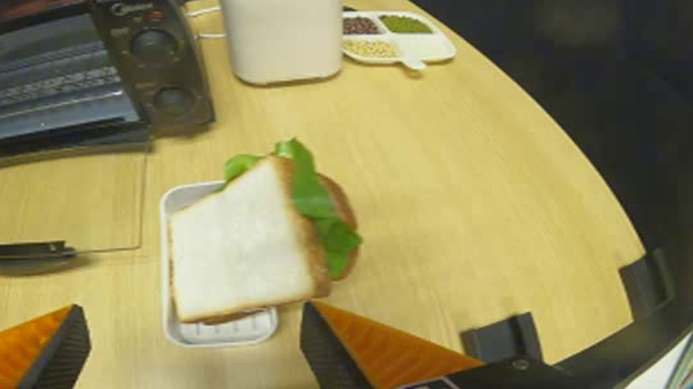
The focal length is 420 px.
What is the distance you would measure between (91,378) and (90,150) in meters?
0.260

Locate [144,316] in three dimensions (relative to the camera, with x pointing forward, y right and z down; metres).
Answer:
(0.290, -0.150, 0.114)

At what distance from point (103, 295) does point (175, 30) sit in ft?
0.833

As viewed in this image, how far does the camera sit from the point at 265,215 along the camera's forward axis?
0.243 metres

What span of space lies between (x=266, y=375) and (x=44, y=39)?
0.520 m

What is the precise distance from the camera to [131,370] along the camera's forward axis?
0.264 m

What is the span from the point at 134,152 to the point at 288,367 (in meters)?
0.273

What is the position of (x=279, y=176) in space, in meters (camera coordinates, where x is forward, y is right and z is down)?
(0.239, -0.038, -0.012)

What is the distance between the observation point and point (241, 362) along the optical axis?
0.924 ft

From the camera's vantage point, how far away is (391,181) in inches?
15.20

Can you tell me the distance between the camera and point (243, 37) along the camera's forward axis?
0.380 m

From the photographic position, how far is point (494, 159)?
411mm

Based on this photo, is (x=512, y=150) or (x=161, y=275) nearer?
(x=161, y=275)

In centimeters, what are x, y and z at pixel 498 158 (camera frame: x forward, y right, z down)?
(41.2, 15.9, -3.8)

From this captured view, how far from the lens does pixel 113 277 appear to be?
30.3 centimetres

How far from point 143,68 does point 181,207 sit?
135 mm

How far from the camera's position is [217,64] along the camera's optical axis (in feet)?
1.491

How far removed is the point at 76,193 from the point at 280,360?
0.261m

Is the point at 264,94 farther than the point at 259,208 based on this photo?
Yes

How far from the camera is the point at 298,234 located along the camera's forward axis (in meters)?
0.231

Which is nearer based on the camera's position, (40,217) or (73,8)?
(73,8)

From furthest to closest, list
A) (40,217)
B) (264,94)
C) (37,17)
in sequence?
(264,94), (40,217), (37,17)

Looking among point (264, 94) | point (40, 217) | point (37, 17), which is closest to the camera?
point (37, 17)
